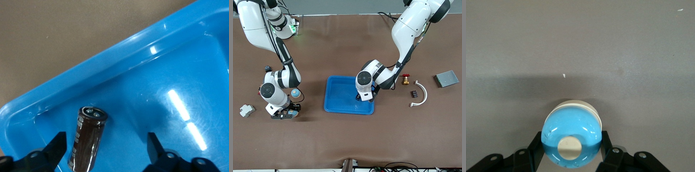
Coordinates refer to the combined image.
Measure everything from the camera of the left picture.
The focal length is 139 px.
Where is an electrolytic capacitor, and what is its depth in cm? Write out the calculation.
Pixel: (88, 141)
Endpoints: (75, 137), (99, 142)
Apparent size = sqrt((99 - 75)^2 + (142 - 137)^2) = 25 px
Real size ≈ 2.4 cm
Distance from the camera = focal length * real size / apparent size = 139 * 2.4 / 25 = 13.3 cm
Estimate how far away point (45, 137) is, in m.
0.17
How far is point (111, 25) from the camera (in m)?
0.14
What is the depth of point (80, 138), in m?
0.13
